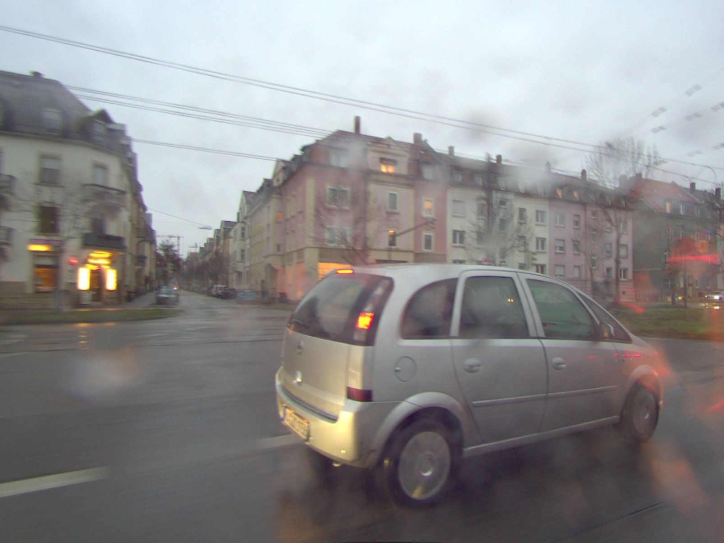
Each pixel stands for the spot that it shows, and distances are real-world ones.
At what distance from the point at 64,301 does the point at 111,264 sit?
8.46 meters

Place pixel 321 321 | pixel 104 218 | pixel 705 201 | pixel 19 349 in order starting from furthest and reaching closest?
pixel 104 218 > pixel 705 201 > pixel 19 349 > pixel 321 321

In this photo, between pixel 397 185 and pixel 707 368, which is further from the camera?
pixel 397 185

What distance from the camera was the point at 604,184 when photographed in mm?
27882

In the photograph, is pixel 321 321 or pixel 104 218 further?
pixel 104 218

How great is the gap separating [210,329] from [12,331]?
449 centimetres

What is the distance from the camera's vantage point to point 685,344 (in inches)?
402

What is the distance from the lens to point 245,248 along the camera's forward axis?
7266 cm

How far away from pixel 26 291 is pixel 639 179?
136ft

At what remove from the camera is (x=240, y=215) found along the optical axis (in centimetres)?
7929

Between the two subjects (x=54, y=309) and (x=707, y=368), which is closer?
(x=707, y=368)

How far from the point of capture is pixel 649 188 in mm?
27911

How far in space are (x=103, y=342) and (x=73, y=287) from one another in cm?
2916

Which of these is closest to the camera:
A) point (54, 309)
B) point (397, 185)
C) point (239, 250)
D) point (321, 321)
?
point (321, 321)

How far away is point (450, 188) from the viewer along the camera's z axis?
47.2 m

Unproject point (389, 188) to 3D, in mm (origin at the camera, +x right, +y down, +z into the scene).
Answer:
(2737, -7752, 43134)

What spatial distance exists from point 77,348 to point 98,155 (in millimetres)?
32317

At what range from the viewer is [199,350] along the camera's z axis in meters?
8.67

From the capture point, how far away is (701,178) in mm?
15783

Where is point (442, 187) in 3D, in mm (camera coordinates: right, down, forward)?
(8556, -8546, 46681)

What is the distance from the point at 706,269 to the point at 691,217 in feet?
6.44

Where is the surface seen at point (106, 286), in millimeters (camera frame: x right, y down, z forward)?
(-19843, 1150, 36300)

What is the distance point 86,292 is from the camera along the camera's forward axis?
34375mm
